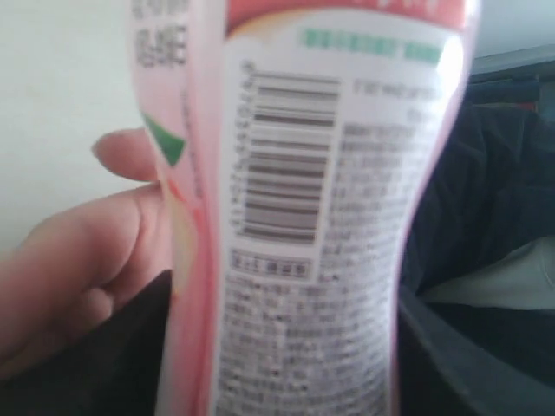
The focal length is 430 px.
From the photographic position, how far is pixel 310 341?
0.216 ft

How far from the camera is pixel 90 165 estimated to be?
235 mm

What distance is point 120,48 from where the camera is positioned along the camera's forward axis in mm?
254

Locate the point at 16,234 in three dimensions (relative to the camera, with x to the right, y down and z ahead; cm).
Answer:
(-12.1, 2.1, 20.2)

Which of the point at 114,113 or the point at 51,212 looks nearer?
the point at 51,212

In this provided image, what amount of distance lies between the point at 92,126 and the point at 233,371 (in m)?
0.202

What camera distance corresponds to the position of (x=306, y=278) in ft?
0.212

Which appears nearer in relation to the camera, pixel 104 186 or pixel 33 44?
pixel 33 44

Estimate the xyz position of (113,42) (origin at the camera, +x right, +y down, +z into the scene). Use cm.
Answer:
(-9.4, -8.5, 25.0)

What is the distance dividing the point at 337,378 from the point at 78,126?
0.210 m

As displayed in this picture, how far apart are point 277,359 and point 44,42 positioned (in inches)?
8.49

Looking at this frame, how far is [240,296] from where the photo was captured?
0.066m

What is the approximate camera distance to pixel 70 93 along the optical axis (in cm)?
22.7

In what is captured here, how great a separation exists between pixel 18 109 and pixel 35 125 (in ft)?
0.033

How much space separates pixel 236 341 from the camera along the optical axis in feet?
0.221

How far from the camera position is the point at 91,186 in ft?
0.768

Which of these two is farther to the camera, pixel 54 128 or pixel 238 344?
pixel 54 128
